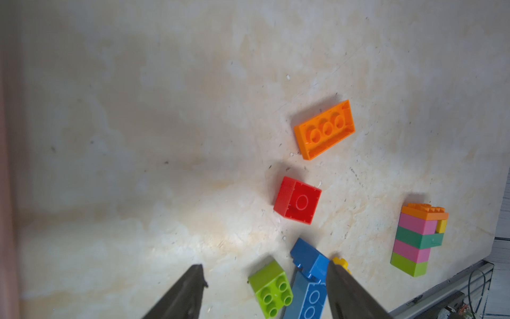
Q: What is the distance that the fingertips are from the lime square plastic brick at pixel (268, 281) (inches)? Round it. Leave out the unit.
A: 3
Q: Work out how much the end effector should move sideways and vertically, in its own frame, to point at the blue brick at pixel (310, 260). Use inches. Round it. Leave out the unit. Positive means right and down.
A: 2, 2
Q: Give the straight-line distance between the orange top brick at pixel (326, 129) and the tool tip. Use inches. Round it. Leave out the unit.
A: 5
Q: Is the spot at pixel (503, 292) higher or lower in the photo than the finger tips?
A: lower
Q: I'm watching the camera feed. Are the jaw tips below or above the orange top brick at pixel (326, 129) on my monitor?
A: below
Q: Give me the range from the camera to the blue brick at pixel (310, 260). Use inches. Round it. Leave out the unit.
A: 6
